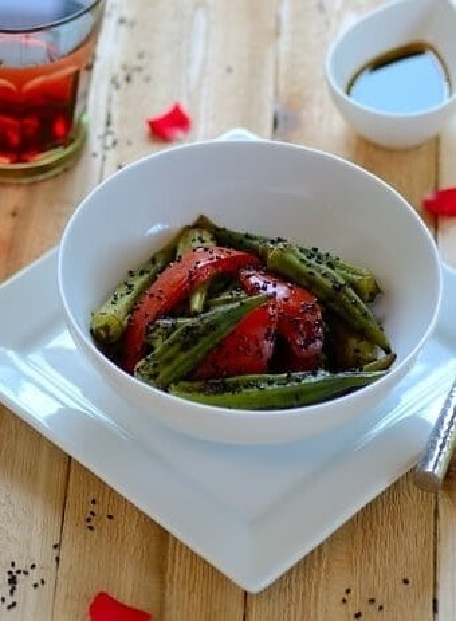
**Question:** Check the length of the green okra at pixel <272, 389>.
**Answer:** 83 mm

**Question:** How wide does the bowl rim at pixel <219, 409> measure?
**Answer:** 146 mm

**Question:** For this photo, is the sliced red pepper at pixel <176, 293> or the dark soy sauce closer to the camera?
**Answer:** the sliced red pepper

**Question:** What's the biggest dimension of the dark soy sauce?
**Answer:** 50 mm

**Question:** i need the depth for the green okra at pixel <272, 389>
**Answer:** 758 mm

